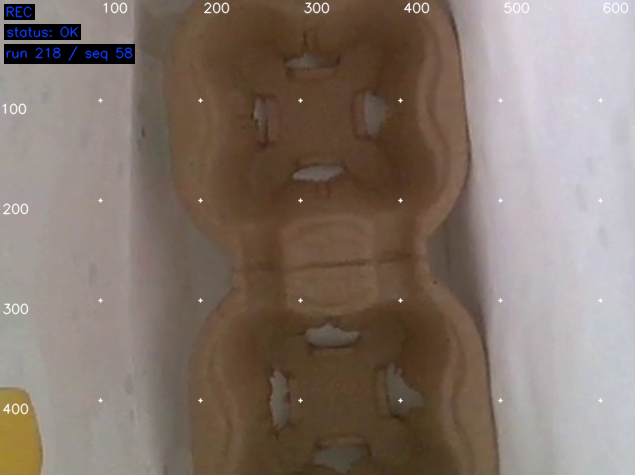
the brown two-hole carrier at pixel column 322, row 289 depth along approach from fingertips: 6 inches.
